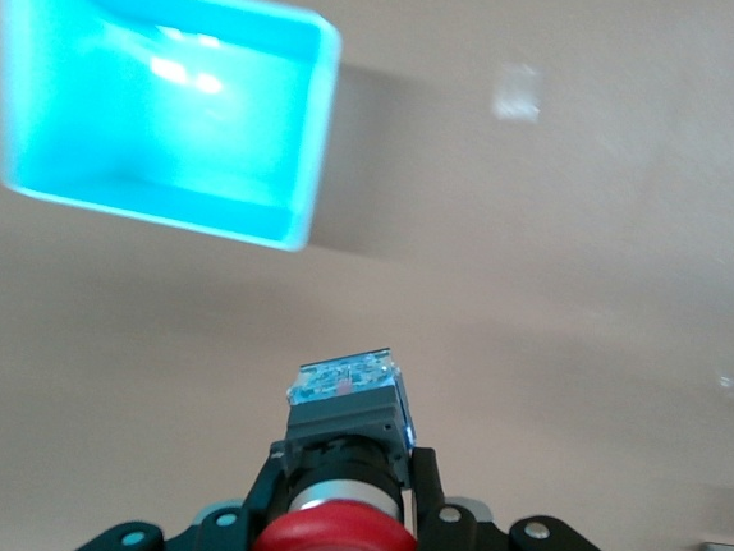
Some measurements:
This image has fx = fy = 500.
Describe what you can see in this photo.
A robot gripper reaches in from the bottom edge, holding a part with a rounded red end, a silver ring and a dark body with a clear bluish end. A bright cyan open container sits at the top left on a plain beige-grey surface. A small shiny, whitish patch is on the surface towards the upper right.

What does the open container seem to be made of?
It seems to be made of smooth, shiny plastic.

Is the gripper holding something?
Yes, it is holding a part with a rounded red end and a dark body.

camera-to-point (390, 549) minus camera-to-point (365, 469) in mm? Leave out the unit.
-20

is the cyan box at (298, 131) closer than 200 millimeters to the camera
No.

